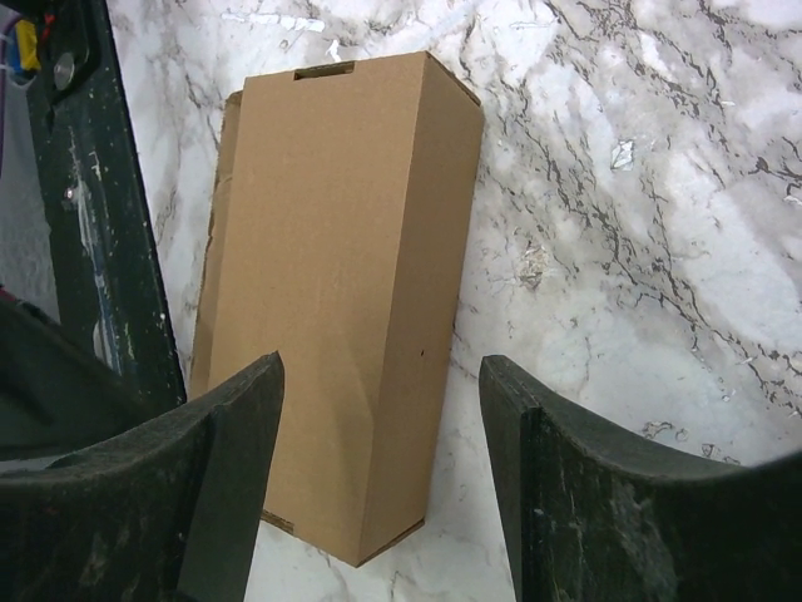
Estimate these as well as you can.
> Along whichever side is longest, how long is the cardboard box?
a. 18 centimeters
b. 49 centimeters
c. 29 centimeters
a.
